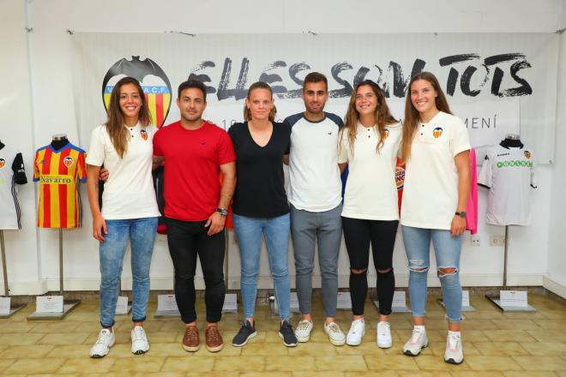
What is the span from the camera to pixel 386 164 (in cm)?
240

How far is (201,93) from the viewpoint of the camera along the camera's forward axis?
239 centimetres

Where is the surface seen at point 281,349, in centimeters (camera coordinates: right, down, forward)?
(-1, 93, 257)

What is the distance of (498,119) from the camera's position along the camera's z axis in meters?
3.40

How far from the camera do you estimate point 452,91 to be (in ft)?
11.1

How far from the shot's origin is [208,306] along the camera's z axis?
257cm

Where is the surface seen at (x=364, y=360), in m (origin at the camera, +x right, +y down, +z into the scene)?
(0.45, 0.94, 2.42)

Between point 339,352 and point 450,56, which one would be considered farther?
point 450,56

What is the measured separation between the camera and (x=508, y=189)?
3.29m

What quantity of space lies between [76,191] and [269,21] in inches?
74.2

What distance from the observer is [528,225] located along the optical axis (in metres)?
3.55

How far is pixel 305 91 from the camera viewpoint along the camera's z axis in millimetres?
2482

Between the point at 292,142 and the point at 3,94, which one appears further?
the point at 3,94

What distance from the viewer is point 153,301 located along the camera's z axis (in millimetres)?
3471

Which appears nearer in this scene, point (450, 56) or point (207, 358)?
point (207, 358)

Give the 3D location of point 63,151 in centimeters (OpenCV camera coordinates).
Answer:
(-153, -26, 310)

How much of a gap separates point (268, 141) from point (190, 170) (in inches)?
17.6

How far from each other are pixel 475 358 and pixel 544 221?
5.49ft

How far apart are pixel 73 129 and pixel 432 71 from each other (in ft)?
9.07

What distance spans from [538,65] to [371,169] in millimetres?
1968

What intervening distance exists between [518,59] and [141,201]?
2.94m
